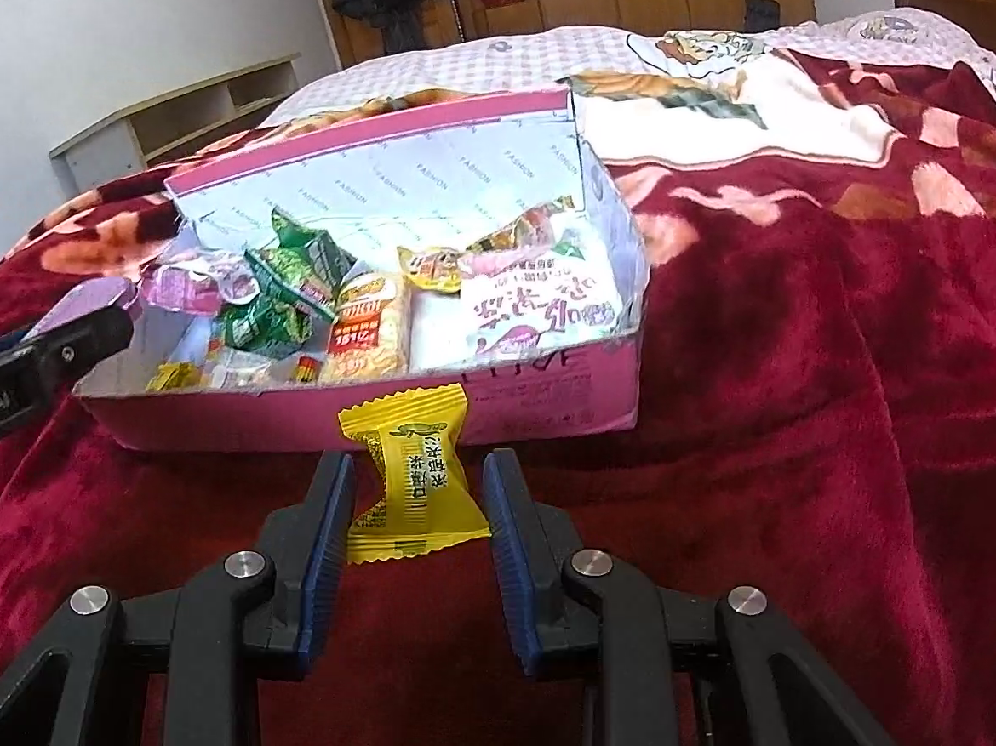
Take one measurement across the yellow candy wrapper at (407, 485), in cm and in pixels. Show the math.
Real span ≈ 3.8 cm
Endpoints: (392, 396), (419, 556)
Span in the image = √((419 − 392)² + (556 − 396)²) = 162 px
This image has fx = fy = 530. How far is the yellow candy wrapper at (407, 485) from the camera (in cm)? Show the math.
Depth = focal length × real span ÷ span in the image = 530 × 3.8 ÷ 162 = 12.4 cm
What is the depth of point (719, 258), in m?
0.23
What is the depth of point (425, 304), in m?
0.28
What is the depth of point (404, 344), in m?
0.24
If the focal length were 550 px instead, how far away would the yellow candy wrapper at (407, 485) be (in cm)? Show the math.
Depth = focal length × real span ÷ span in the image = 550 × 3.8 ÷ 162 = 12.9 cm
